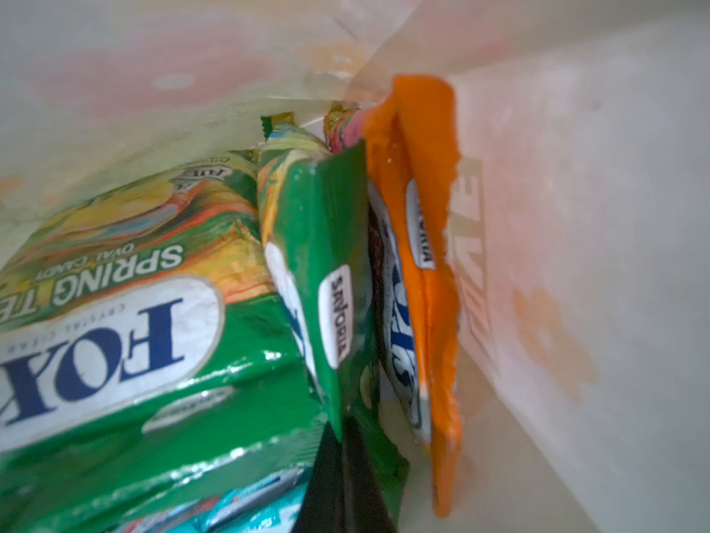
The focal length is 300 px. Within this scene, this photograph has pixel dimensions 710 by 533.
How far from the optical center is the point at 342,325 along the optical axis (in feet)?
0.287

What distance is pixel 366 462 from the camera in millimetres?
74

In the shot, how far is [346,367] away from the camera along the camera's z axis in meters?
0.089

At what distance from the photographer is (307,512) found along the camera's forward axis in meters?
0.060

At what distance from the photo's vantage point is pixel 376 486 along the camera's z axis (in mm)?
67

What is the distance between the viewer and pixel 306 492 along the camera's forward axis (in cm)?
6.5

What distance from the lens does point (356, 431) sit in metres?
0.085

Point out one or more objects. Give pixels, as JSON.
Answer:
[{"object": "green snack packet", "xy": [323, 240]}]
